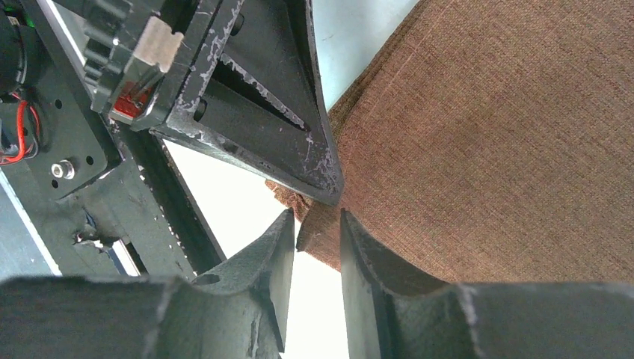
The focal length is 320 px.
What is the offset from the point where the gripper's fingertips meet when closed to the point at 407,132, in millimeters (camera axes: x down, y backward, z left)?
(-40, -9, -44)

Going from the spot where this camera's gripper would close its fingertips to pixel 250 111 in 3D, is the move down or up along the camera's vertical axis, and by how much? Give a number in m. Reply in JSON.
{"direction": "up", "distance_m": 0.041}

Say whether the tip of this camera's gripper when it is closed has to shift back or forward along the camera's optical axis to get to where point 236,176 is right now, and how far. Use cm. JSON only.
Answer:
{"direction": "forward", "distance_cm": 4.5}

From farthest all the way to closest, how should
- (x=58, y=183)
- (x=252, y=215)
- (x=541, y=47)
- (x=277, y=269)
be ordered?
(x=58, y=183) → (x=252, y=215) → (x=541, y=47) → (x=277, y=269)

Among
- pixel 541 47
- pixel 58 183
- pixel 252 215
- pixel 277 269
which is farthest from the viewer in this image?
pixel 58 183

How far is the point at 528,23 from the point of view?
136mm

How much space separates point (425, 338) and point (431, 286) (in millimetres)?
26

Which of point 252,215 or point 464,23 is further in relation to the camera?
point 252,215

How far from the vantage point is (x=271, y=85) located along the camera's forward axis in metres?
0.12

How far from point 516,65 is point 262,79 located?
4.37 inches

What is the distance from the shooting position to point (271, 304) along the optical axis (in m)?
0.07

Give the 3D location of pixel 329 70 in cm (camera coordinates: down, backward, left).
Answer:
(-5.6, -16.5, -0.5)

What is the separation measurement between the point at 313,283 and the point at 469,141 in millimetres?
119

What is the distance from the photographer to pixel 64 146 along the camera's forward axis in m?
0.21

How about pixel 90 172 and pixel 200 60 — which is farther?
pixel 90 172

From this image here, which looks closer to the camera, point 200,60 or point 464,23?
point 200,60

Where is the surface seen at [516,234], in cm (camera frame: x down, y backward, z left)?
(2.6, -15.4, -9.5)

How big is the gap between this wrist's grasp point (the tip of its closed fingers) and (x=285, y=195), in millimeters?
39

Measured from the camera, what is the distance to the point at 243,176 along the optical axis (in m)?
0.19

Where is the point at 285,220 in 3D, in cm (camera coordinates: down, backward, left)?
(1.6, -12.6, 1.3)

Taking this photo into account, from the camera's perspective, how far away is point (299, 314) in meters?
0.20

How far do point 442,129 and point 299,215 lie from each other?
0.09m

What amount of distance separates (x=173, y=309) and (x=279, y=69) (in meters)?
0.10

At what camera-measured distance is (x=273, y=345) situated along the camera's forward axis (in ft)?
0.26

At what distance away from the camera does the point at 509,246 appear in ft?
0.51

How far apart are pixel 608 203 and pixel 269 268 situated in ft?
0.51

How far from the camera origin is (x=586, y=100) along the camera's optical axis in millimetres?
136
